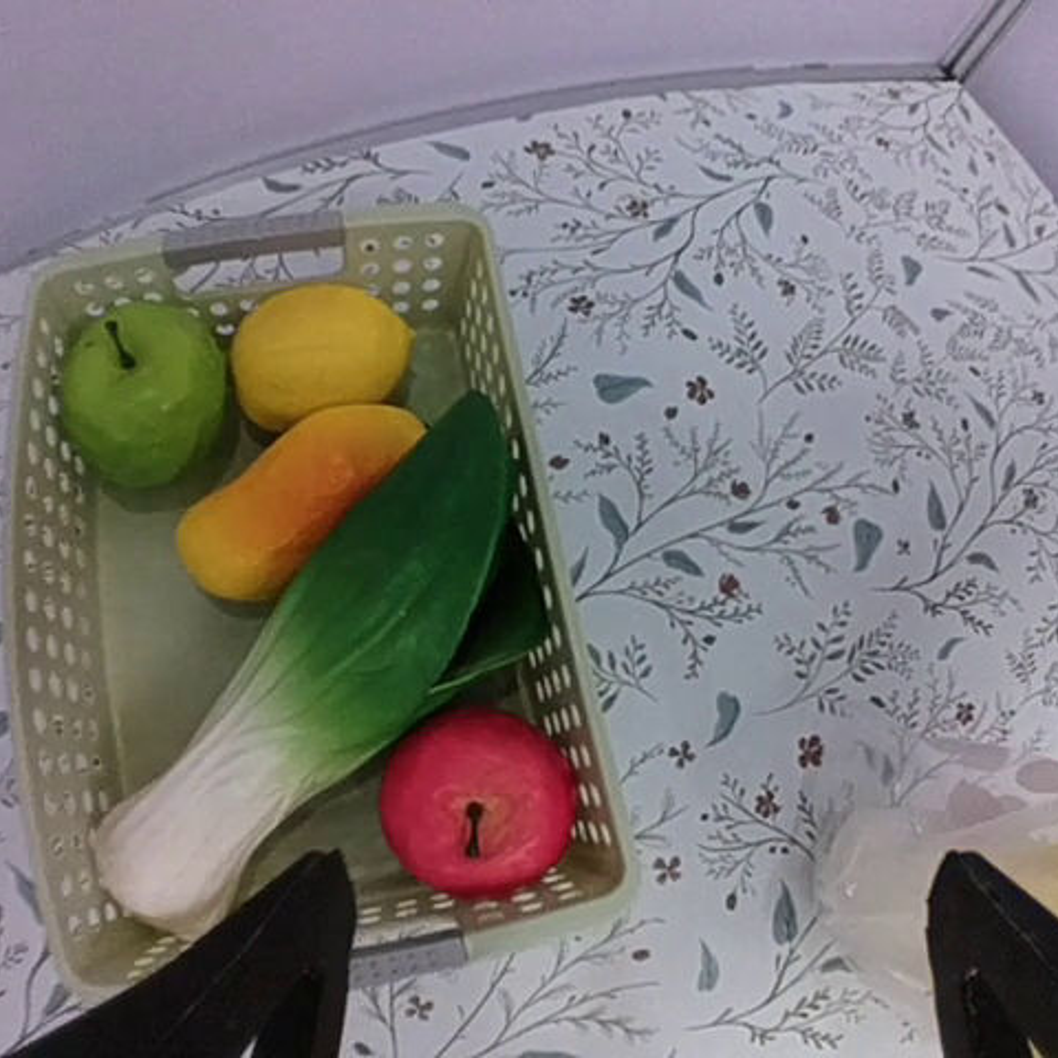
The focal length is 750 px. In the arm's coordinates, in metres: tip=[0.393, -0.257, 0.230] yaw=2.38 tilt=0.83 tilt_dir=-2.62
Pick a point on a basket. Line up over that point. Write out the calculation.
Basket: at (120, 649)
Where the gripper would land: (502, 825)
Gap right in the picture ≈ -0.171 m
Gap up in the picture ≈ 0.057 m
Picture right, in the arm's axes = (cos(yaw), sin(yaw)) = (cos(2.38), sin(2.38)) = (-0.724, 0.690)
Picture up, in the arm's axes = (-sin(yaw), cos(yaw)) = (-0.690, -0.724)
Move = gap right × picture right + gap up × picture up = -0.171 × (-0.724, 0.690) + 0.057 × (-0.690, -0.724) = (0.084, -0.159) m
New position = tip + move = (0.393, -0.257) + (0.084, -0.159) = (0.477, -0.416) m
Length of the move = √(0.084² + (-0.159)²) = 0.180 m
Lined up already (within 0.02 m)? 0.180 ≥ 0.02, so no
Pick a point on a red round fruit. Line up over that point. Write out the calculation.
Red round fruit: at (477, 787)
Where the gripper would land: (502, 825)
Gap right in the picture ≈ -0.009 m
Gap up in the picture ≈ 0.012 m
Picture right, in the arm's axes = (cos(yaw), sin(yaw)) = (cos(2.38), sin(2.38)) = (-0.724, 0.690)
Picture up, in the arm's axes = (-sin(yaw), cos(yaw)) = (-0.690, -0.724)
Move = gap right × picture right + gap up × picture up = -0.009 × (-0.724, 0.690) + 0.012 × (-0.690, -0.724) = (-0.002, -0.015) m
New position = tip + move = (0.393, -0.257) + (-0.002, -0.015) = (0.391, -0.272) m
Length of the move = √((-0.002)² + (-0.015)²) = 0.015 m
Lined up already (within 0.02 m)? 0.015 < 0.02, so yes
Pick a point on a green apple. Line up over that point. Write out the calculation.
Green apple: at (144, 373)
Where the gripper would land: (502, 825)
Gap right in the picture ≈ -0.157 m
Gap up in the picture ≈ 0.159 m
Picture right, in the arm's axes = (cos(yaw), sin(yaw)) = (cos(2.38), sin(2.38)) = (-0.724, 0.690)
Picture up, in the arm's axes = (-sin(yaw), cos(yaw)) = (-0.690, -0.724)
Move = gap right × picture right + gap up × picture up = -0.157 × (-0.724, 0.690) + 0.159 × (-0.690, -0.724) = (0.004, -0.223) m
New position = tip + move = (0.393, -0.257) + (0.004, -0.223) = (0.397, -0.480) m
Length of the move = √(0.004² + (-0.223)²) = 0.223 m
Lined up already (within 0.02 m)? 0.223 ≥ 0.02, so no
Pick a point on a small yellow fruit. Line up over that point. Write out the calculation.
Small yellow fruit: at (320, 347)
Where the gripper would land: (502, 825)
Gap right in the picture ≈ -0.086 m
Gap up in the picture ≈ 0.183 m
Picture right, in the arm's axes = (cos(yaw), sin(yaw)) = (cos(2.38), sin(2.38)) = (-0.724, 0.690)
Picture up, in the arm's axes = (-sin(yaw), cos(yaw)) = (-0.690, -0.724)
Move = gap right × picture right + gap up × picture up = -0.086 × (-0.724, 0.690) + 0.183 × (-0.690, -0.724) = (-0.064, -0.192) m
New position = tip + move = (0.393, -0.257) + (-0.064, -0.192) = (0.329, -0.449) m
Length of the move = √((-0.064)² + (-0.192)²) = 0.202 m
Lined up already (within 0.02 m)? 0.202 ≥ 0.02, so no
